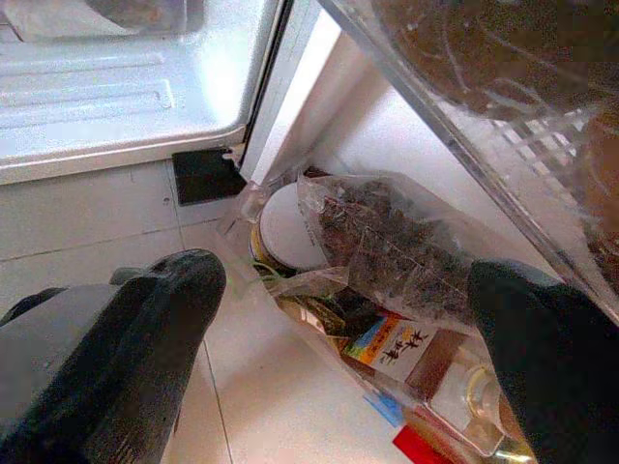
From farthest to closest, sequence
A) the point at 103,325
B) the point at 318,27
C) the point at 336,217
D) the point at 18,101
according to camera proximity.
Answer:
the point at 18,101
the point at 336,217
the point at 318,27
the point at 103,325

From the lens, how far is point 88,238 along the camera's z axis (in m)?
0.48

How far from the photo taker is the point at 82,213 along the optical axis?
19.09 inches

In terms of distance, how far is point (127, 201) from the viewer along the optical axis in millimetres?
502

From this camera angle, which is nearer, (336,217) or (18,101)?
(336,217)

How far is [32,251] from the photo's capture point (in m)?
0.47

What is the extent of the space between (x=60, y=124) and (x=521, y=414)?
0.47 m

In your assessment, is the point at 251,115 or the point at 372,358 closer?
the point at 372,358

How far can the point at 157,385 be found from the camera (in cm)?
6.9

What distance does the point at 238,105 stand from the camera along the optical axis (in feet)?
1.46

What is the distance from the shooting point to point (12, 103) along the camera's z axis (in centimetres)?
39.4

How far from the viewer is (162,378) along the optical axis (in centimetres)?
7.1

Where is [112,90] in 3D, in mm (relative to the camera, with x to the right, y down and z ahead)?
(-216, -151, 423)

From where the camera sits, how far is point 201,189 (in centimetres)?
51.1

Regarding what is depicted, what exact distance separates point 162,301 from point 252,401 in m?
0.49

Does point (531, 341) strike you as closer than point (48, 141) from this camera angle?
Yes

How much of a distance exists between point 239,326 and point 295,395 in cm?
12.3

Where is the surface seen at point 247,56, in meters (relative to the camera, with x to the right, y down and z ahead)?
(-0.061, -0.167, 0.377)

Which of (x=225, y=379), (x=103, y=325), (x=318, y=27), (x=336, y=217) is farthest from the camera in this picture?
(x=225, y=379)

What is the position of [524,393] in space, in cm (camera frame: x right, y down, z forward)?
(4.5, 3.5, 8.0)

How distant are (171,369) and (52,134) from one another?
43.0 cm

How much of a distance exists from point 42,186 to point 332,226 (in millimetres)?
391

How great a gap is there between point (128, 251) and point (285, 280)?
0.27 meters
